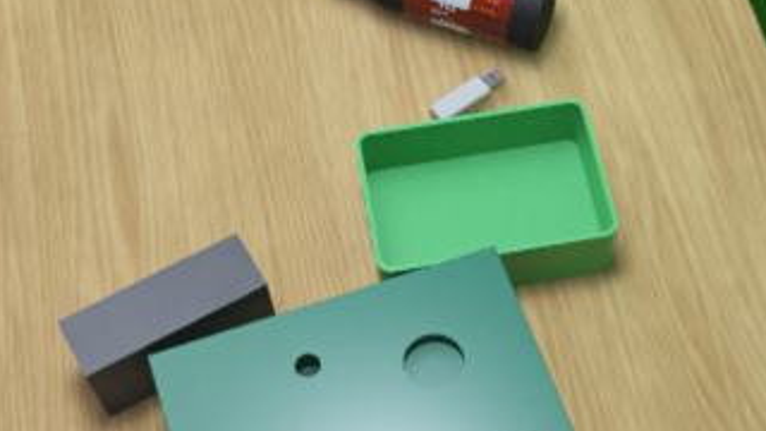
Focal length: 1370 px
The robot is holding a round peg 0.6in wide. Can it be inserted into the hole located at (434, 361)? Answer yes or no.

Yes

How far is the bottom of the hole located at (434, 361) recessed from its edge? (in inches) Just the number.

0.4

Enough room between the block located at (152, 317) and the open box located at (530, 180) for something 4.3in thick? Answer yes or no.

No

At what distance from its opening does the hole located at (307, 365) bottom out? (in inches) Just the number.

0.5

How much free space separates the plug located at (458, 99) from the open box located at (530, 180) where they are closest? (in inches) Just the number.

0.6

